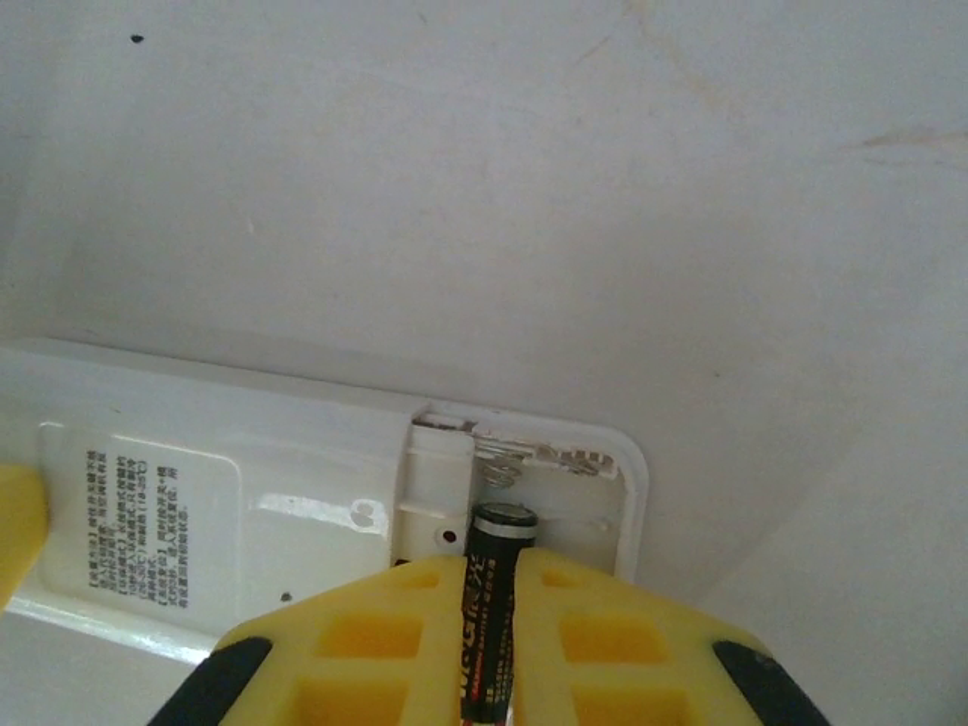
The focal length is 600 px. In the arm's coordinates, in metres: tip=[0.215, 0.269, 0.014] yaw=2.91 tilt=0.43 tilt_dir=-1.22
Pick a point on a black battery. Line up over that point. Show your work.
Black battery: pixel (499, 533)
Going straight down, the gripper lands at: (489, 575)
Gap right in the picture ~ 0.003 m
Gap up in the picture ~ 0.010 m
Picture right, in the arm's axes = (cos(yaw), sin(yaw)) = (cos(2.91), sin(2.91)) = (-0.973, 0.230)
Picture up, in the arm's axes = (-sin(yaw), cos(yaw)) = (-0.230, -0.973)
Move = gap right * picture right + gap up * picture up = 0.003 * (-0.973, 0.230) + 0.010 * (-0.230, -0.973) = (-0.005, -0.009) m
Target = tip + move = (0.215, 0.269) + (-0.005, -0.009) = (0.210, 0.260) m
Distance to move = sqrt((-0.005)**2 + (-0.009)**2) = 0.010 m
Lined up before moving (within 0.02 m)? 0.010 < 0.02, so yes
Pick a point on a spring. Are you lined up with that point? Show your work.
Spring: pixel (502, 474)
Going straight down, the gripper lands at: (489, 575)
Gap right in the picture ~ 0.002 m
Gap up in the picture ~ 0.017 m
Picture right, in the arm's axes = (cos(yaw), sin(yaw)) = (cos(2.91), sin(2.91)) = (-0.973, 0.230)
Picture up, in the arm's axes = (-sin(yaw), cos(yaw)) = (-0.230, -0.973)
Move = gap right * picture right + gap up * picture up = 0.002 * (-0.973, 0.230) + 0.017 * (-0.230, -0.973) = (-0.006, -0.016) m
Target = tip + move = (0.215, 0.269) + (-0.006, -0.016) = (0.209, 0.253) m
Distance to move = sqrt((-0.006)**2 + (-0.016)**2) = 0.017 m
Lined up (within 0.02 m)? 0.017 < 0.02, so yes
